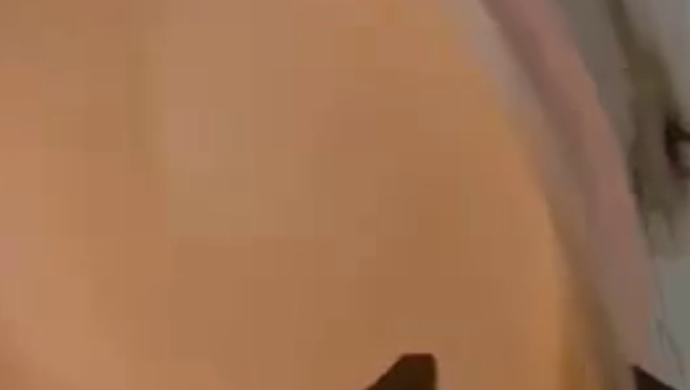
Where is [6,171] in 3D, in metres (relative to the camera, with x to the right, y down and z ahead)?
(-0.069, -0.004, 0.181)

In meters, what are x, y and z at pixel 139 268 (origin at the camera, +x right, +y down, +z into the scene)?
(-0.042, 0.015, 0.180)

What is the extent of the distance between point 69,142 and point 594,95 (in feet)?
0.344

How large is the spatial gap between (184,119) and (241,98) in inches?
0.52

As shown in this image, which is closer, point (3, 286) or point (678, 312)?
point (678, 312)

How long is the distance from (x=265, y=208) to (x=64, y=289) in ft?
0.156

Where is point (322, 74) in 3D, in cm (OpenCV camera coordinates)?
(-0.4, -2.2, 16.1)

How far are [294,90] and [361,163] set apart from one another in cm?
1.9

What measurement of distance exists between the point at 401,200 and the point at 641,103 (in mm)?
48

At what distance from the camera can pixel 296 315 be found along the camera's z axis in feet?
0.557

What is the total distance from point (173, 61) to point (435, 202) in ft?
0.191

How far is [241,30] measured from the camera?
0.163 meters

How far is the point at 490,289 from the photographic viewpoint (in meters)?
0.147

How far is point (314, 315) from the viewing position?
0.168 metres

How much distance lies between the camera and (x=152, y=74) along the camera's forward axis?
0.171m

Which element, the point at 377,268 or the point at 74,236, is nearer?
the point at 377,268

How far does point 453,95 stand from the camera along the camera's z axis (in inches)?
5.93

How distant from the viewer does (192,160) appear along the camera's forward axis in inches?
6.86

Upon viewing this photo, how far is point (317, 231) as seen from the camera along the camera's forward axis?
16.8 centimetres

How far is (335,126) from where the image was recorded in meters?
0.163
